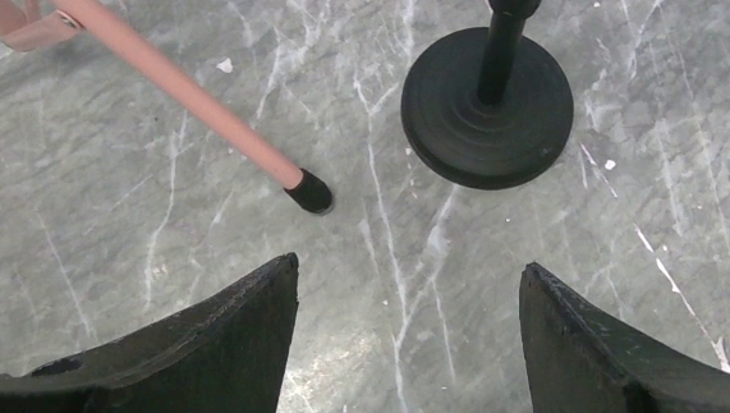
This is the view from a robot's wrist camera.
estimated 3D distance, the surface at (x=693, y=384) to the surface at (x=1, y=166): 40.5 cm
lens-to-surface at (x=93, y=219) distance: 35.3 cm
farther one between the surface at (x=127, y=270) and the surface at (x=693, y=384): The surface at (x=127, y=270)
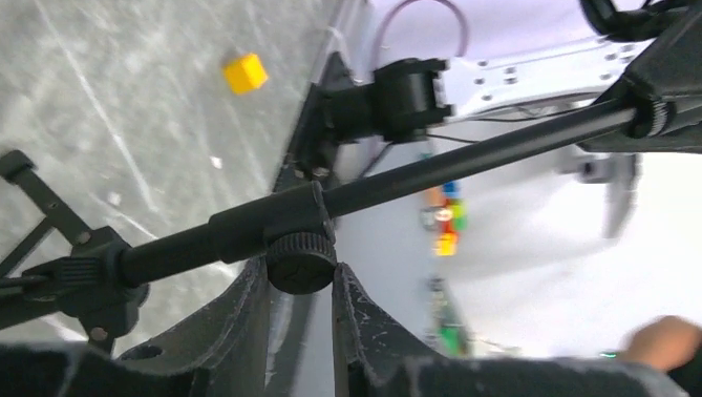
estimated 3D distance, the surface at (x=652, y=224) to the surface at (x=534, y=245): 31.8 cm
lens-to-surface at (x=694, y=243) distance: 131.5 cm
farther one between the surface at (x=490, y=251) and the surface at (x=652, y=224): The surface at (x=490, y=251)
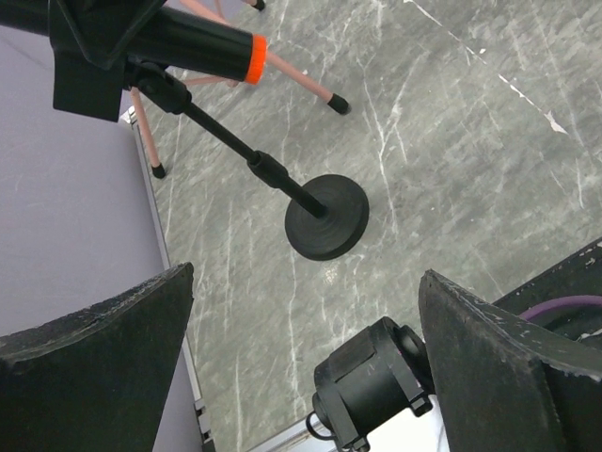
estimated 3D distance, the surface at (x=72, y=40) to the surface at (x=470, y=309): 25.3 cm
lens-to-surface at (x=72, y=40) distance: 23.6 cm
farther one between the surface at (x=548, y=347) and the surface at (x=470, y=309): The surface at (x=470, y=309)
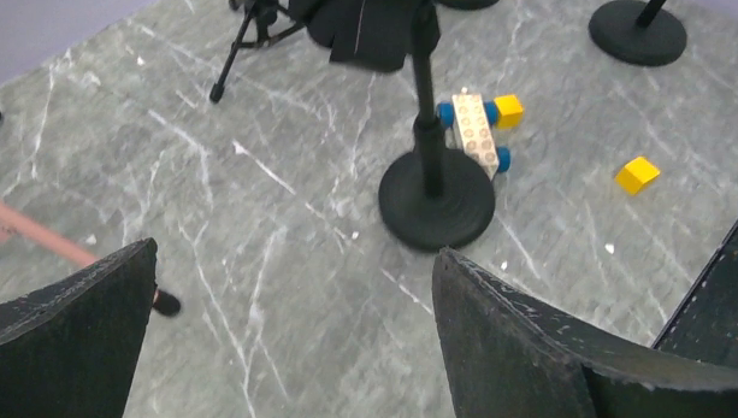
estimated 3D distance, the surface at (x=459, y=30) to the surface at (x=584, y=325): 64.4 cm
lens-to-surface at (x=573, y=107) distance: 62.2 cm
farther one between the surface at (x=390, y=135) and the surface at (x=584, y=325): The surface at (x=390, y=135)
